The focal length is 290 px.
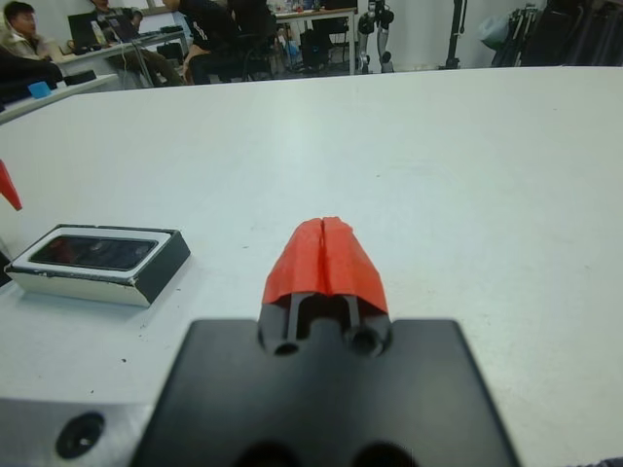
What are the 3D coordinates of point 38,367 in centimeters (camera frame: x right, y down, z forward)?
(-14.5, 5.9, 14.5)

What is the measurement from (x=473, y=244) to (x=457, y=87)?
38.4 cm

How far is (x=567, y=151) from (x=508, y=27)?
2.625 metres

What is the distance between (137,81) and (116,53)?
14.57 inches

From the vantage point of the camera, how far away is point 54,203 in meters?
0.287

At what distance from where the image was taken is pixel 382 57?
2342mm

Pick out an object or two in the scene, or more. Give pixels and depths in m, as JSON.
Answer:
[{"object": "box", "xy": [98, 261], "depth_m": 0.175}]

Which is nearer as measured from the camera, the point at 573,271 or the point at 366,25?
the point at 573,271

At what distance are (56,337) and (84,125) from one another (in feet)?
1.655

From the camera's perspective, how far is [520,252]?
0.170 metres

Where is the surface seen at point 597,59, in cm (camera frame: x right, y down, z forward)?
(144.3, -100.5, 145.1)

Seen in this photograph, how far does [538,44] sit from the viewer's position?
4.876 feet

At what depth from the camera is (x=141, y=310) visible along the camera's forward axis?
0.168 m

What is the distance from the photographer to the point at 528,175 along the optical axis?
23.4 cm

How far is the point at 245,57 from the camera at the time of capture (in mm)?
2155

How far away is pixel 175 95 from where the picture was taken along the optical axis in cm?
60.0

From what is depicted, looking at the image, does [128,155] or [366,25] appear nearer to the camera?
[128,155]
